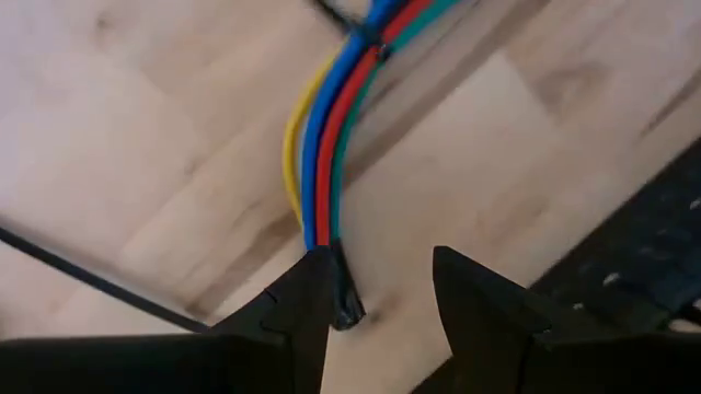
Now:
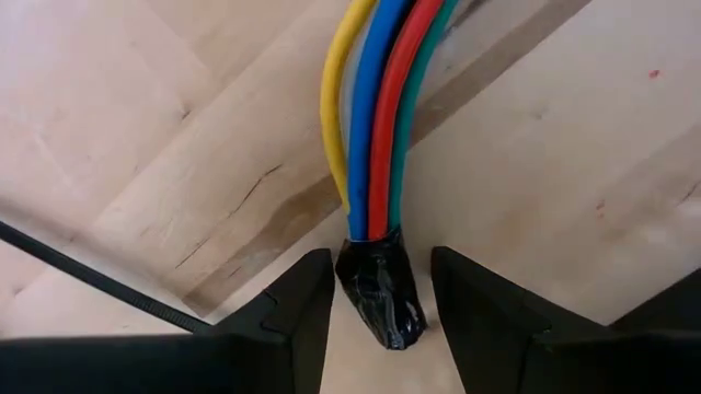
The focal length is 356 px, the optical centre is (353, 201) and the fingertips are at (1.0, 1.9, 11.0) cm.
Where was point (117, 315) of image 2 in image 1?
[135, 323]
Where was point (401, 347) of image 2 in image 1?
[345, 327]
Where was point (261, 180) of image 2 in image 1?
[244, 212]
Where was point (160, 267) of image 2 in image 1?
[170, 284]
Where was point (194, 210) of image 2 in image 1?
[196, 241]
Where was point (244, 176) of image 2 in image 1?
[232, 212]
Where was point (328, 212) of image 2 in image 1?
[293, 234]
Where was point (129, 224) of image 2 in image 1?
[148, 253]
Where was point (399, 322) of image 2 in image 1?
[342, 306]
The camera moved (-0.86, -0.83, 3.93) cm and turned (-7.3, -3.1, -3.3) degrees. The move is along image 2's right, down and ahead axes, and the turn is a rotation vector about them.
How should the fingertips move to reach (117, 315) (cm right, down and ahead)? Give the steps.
In image 1: (135, 323)
Lens distortion: small
With the camera's turn undone = (135, 323) rotated by (7.3, 3.1, 3.3) degrees = (162, 260)
Shift in y = 260 − 315 = -55 px
Pixels from centre = 260 − 201 = 59 px
Depth = (focal length × move down − pixels from centre × move ahead) / shift = (356 × (-0.83) − 59 × 3.93) / (-55) = (-295.48 − 231.87) / (-55) = -527.35 / (-55) = 9.6 cm
Right of the camera = (x − centre x) × depth / focal length = (117 − 353) × 9.6 / 356 = -6.4 cm
Down from the camera = (y − centre y) × depth / focal length = (315 − 201) × 9.6 / 356 = 3.1 cm
From the fingertips = (right, down, depth) − fingertips = (-6.4, 3.1, 9.6) − (1.0, 1.9, 11.0) = (-7.4, 1.2, -1.4) cm
Between the fingers? no
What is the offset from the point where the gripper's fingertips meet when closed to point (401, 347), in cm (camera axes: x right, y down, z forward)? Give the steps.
In image 1: (345, 327)
Lens distortion: small
With the camera's turn undone = (345, 327) rotated by (7.3, 3.1, 3.3) degrees = (359, 278)
Shift in y = 278 − 347 = -69 px
Pixels from centre = 278 − 201 = 77 px
Depth = (focal length × move down − pixels from centre × move ahead) / shift = (356 × (-0.83) − 77 × 3.93) / (-69) = (-295.48 − 302.61) / (-69) = -598.09 / (-69) = 8.7 cm
Right of the camera = (x − centre x) × depth / focal length = (401 − 353) × 8.7 / 356 = 1.2 cm
Down from the camera = (y − centre y) × depth / focal length = (347 − 201) × 8.7 / 356 = 3.6 cm
From the fingertips = (right, down, depth) − fingertips = (1.2, 3.6, 8.7) − (1.0, 1.9, 11.0) = (0.2, 1.7, -2.3) cm
Between the fingers? maybe
